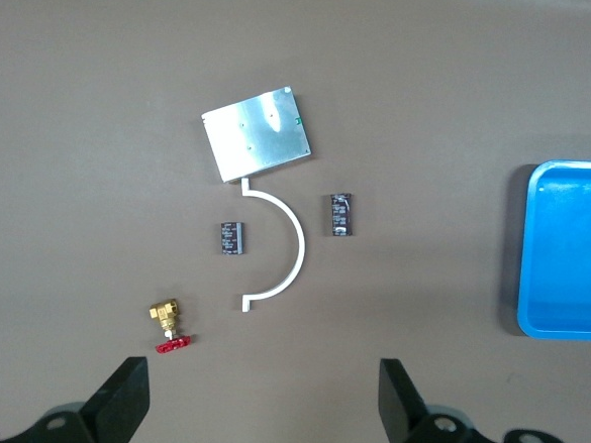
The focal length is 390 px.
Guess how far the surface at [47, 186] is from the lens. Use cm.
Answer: It's 58.2 centimetres away.
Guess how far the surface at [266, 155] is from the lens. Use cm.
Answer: It's 54.9 centimetres away.
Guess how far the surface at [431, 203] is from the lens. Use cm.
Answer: It's 59.5 centimetres away.
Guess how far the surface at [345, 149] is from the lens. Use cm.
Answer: It's 58.9 centimetres away.
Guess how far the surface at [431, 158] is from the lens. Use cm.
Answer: It's 59.2 centimetres away.
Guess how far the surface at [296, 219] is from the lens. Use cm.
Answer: It's 57.0 centimetres away.
